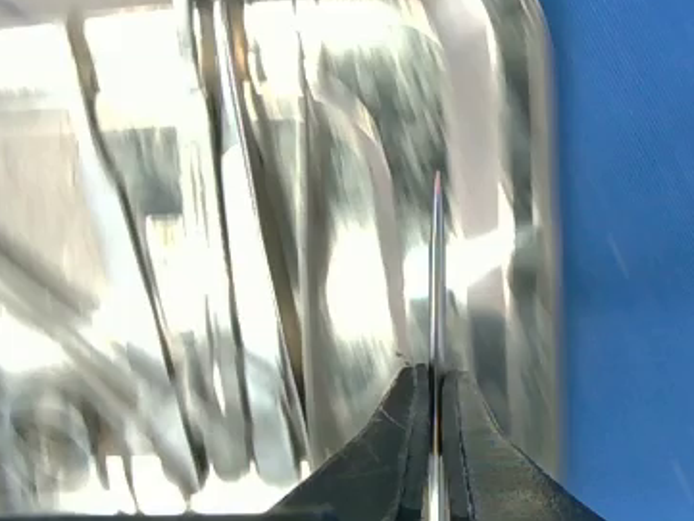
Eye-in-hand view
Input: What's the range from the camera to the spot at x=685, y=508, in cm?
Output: 17.8 centimetres
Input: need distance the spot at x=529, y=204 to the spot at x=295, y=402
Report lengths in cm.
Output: 8.1 centimetres
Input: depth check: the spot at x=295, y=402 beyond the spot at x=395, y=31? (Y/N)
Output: Y
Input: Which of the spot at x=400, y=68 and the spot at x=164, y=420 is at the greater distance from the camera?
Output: The spot at x=164, y=420
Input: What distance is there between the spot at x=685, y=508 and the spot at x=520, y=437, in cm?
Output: 4.7 centimetres
